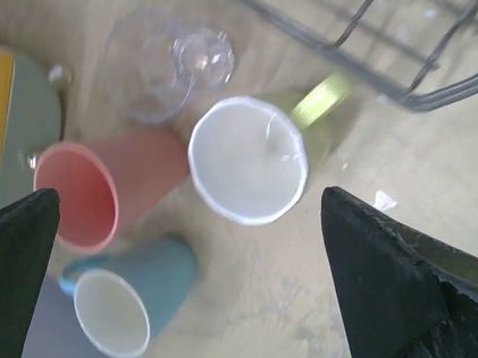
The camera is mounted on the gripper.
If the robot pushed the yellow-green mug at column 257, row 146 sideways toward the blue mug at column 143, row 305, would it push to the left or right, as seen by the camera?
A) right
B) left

B) left

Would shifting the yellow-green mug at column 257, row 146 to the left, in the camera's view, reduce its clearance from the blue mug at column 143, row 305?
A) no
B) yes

B) yes

